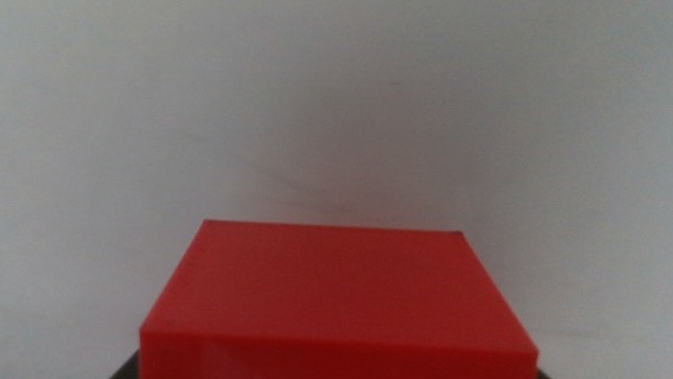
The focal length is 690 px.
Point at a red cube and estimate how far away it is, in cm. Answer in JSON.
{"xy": [340, 353], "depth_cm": 9.6}
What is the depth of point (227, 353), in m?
0.096
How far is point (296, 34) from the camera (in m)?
0.150
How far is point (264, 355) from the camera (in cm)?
9.6
